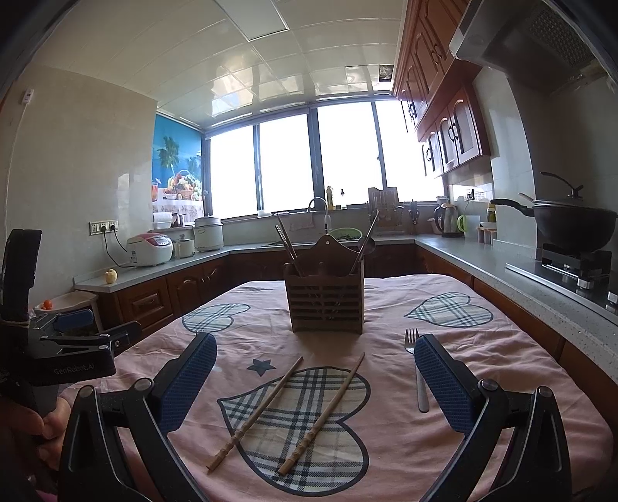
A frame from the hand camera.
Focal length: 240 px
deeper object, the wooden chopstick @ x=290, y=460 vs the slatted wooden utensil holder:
slatted wooden utensil holder
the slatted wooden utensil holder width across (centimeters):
14.8
